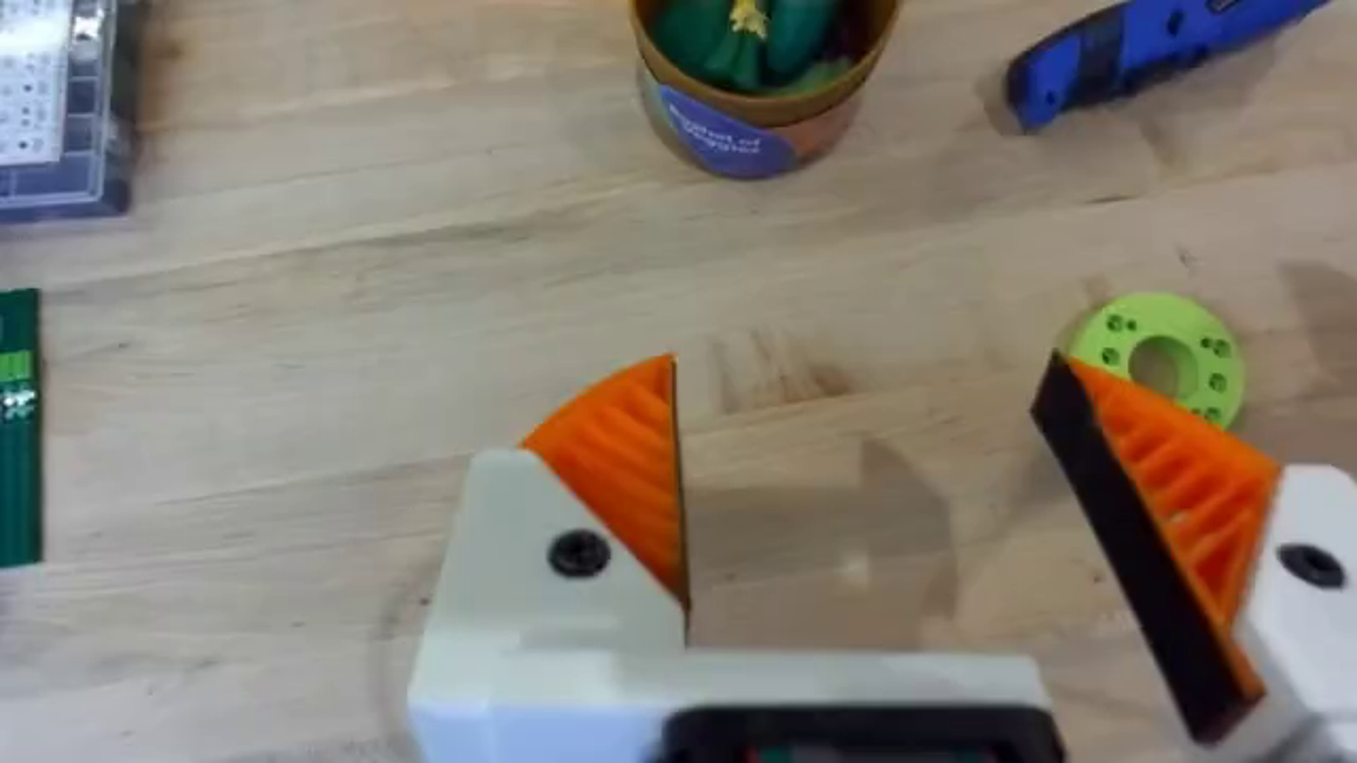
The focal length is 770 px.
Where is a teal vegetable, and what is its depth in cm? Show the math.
Position in the image: (802, 41)
Edges: (768, 40), (825, 40)
Apparent size = 825 − 768 = 57 px
Actual size ≈ 3.1 cm
Distance = focal length × actual size ÷ apparent size = 770 × 3.1 ÷ 57 = 41.9 cm
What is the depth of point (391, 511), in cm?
44.3
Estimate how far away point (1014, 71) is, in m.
0.454
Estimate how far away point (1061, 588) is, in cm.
43.7
